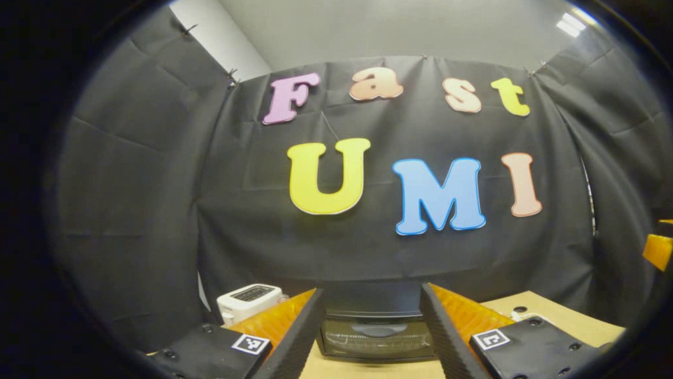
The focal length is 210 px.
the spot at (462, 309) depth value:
0.085 m.
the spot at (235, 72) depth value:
1.315 m.
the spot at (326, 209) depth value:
0.812 m.
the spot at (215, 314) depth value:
0.797 m.
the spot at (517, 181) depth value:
0.658 m.
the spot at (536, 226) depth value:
0.589 m.
